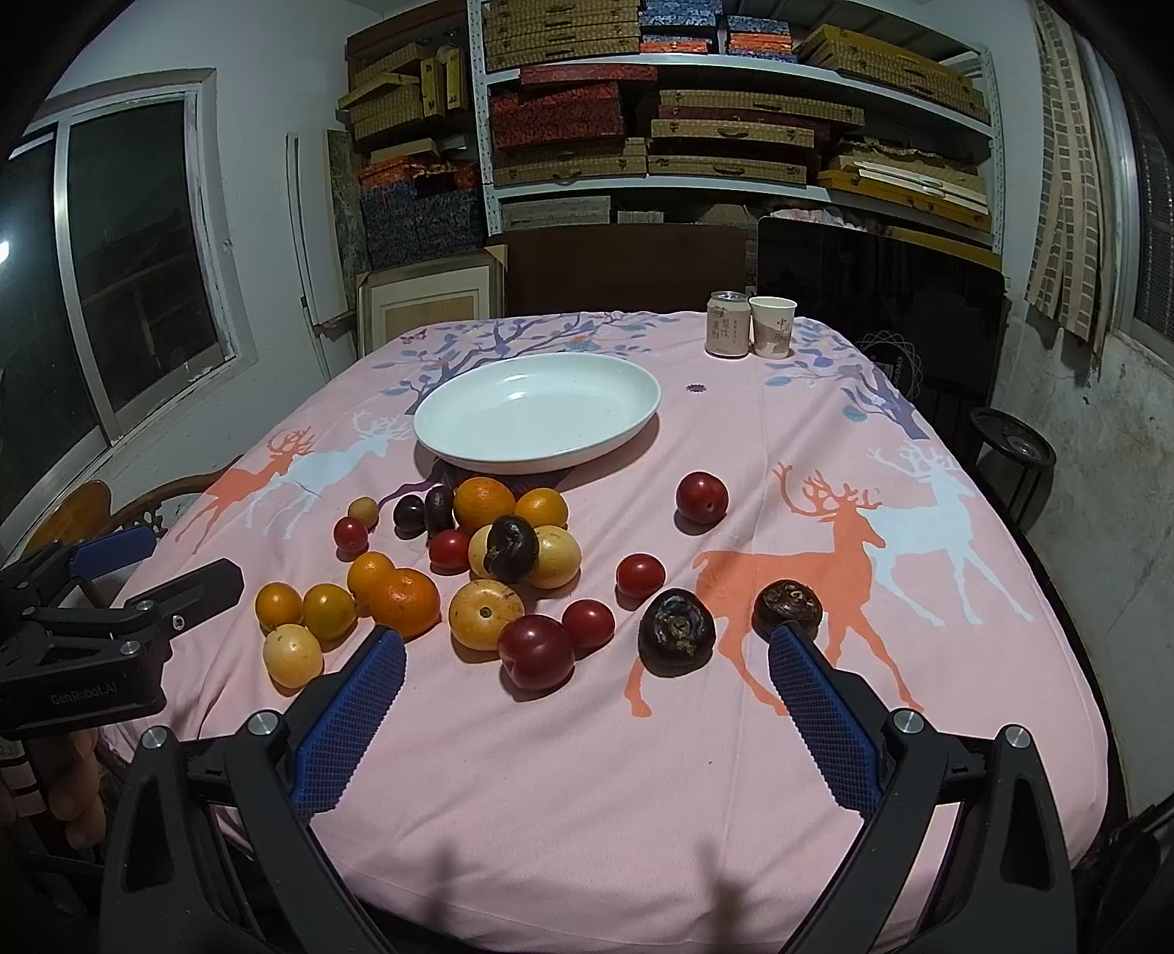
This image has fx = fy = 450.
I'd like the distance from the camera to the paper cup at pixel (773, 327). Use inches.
Depth: 22.9 in.
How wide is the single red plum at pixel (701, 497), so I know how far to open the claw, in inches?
Somewhere near 1.6 in.
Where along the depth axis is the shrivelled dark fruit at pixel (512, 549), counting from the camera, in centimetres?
It's about 25.7 cm away.
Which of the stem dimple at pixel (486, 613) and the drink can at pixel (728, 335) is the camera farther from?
The drink can sits farther back.
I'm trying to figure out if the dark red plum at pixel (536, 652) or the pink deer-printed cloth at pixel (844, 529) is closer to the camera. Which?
The dark red plum is nearer the lens.
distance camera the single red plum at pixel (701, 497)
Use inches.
It's 12.5 in away.
